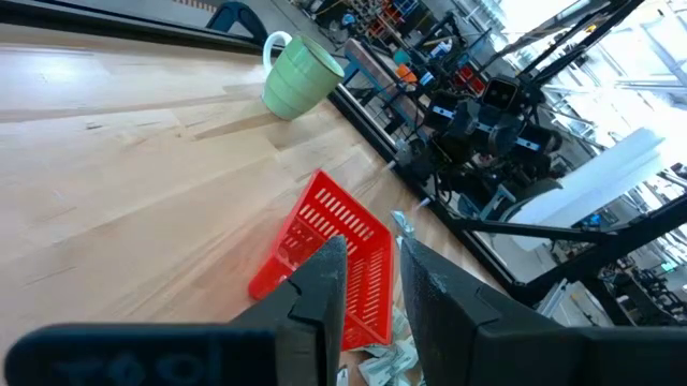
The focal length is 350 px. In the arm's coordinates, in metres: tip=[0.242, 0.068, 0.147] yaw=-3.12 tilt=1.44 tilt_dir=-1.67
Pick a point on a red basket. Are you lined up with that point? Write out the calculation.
Red basket: at (327, 214)
Going straight down, the gripper lands: below the picture
Offset right in the picture ~ 0.067 m
Offset up in the picture ~ 0.234 m
Picture right, in the arm's axes = (cos(yaw), sin(yaw)) = (cos(-3.12), sin(-3.12)) = (-1.000, -0.022)
Picture up, in the arm's axes = (-sin(yaw), cos(yaw)) = (0.022, -1.000)
Move = offset right * picture right + offset up * picture up = 0.067 * (-1.000, -0.022) + 0.234 * (0.022, -1.000) = (-0.062, -0.235) m
Target = tip + move = (0.242, 0.068) + (-0.062, -0.235) = (0.180, -0.167) m
Length of the move = sqrt((-0.062)**2 + (-0.235)**2) = 0.243 m
Lined up (within 0.02 m)? 0.243 >= 0.02, so no
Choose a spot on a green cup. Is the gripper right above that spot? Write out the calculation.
Green cup: at (306, 73)
Going straight down, the gripper lands: below the picture
Offset right in the picture ~ -0.036 m
Offset up in the picture ~ 0.400 m
Picture right, in the arm's axes = (cos(yaw), sin(yaw)) = (cos(-3.12), sin(-3.12)) = (-1.000, -0.022)
Picture up, in the arm's axes = (-sin(yaw), cos(yaw)) = (0.022, -1.000)
Move = offset right * picture right + offset up * picture up = -0.036 * (-1.000, -0.022) + 0.400 * (0.022, -1.000) = (0.045, -0.399) m
Target = tip + move = (0.242, 0.068) + (0.045, -0.399) = (0.287, -0.331) m
Length of the move = sqrt(0.045**2 + (-0.399)**2) = 0.402 m
Lined up (within 0.02 m)? 0.402 >= 0.02, so no
